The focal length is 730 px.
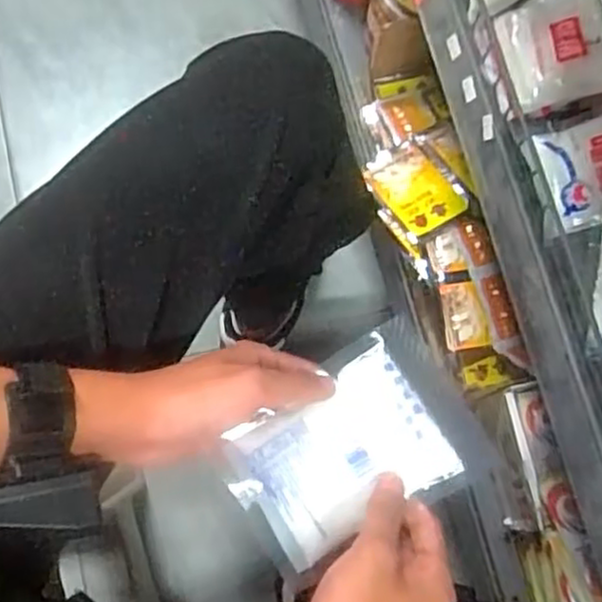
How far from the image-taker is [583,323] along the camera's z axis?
58.9 centimetres

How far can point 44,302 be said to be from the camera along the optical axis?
0.52 metres

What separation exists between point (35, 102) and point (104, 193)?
28.43 inches

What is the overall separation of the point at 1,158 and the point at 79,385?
2.684 feet

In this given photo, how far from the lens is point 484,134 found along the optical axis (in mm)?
644

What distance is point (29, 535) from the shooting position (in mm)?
396

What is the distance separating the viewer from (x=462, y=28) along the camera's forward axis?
66.4 centimetres

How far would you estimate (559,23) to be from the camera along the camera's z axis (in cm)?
61.8

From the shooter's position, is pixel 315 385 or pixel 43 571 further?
pixel 315 385

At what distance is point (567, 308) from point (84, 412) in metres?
0.39

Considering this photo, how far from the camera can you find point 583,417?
1.925 ft

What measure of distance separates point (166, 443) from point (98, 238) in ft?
0.56

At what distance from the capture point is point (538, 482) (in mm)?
722

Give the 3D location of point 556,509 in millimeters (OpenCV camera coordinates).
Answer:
(244, 200, 707)

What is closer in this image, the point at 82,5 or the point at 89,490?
the point at 89,490

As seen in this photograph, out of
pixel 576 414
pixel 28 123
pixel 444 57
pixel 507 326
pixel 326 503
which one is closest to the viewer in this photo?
pixel 326 503

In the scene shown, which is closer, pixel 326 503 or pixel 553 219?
pixel 326 503

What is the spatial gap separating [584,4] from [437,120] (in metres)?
0.28

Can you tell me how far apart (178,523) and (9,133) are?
2.132ft

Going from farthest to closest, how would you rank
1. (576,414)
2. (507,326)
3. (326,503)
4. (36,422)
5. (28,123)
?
(28,123) → (507,326) → (576,414) → (326,503) → (36,422)

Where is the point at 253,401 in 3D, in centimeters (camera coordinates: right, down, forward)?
(-2.9, 6.0, 43.4)

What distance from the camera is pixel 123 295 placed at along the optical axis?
21.22 inches

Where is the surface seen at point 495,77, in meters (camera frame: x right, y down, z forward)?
(0.163, -0.188, 0.634)
